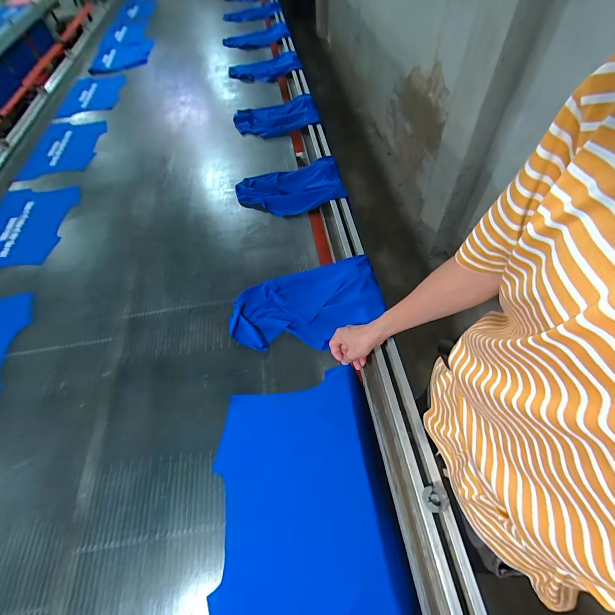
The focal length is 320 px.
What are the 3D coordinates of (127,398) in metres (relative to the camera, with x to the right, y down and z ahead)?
(-0.406, 0.206, 0.719)

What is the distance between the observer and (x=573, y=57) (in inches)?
40.54

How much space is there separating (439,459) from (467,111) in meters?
1.370

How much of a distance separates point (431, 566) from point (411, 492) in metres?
0.105

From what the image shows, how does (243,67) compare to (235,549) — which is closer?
(235,549)

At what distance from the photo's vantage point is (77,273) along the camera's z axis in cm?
98.6

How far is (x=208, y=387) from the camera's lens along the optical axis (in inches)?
27.85

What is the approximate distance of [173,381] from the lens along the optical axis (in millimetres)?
728

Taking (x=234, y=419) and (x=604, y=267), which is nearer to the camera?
(x=604, y=267)

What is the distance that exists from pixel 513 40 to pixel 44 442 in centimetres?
183.3

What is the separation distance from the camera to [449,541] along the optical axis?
525 millimetres

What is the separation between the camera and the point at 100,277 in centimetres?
96.0

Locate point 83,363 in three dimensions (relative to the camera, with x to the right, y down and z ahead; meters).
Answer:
(-0.541, 0.135, 0.771)

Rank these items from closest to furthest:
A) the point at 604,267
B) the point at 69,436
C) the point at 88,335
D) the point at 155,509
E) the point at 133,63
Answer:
the point at 604,267, the point at 155,509, the point at 69,436, the point at 88,335, the point at 133,63

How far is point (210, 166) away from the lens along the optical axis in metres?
1.158

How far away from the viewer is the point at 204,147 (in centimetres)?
122.3

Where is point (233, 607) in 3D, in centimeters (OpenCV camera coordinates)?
(-11.9, 48.2, 51.1)

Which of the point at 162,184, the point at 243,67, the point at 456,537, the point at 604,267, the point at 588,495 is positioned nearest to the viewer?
the point at 604,267

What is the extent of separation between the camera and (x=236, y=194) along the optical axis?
3.469 feet

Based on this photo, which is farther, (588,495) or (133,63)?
(133,63)

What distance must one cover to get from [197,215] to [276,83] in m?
0.857

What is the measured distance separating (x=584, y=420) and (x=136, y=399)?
770 mm

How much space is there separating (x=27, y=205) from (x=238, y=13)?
1.589 metres
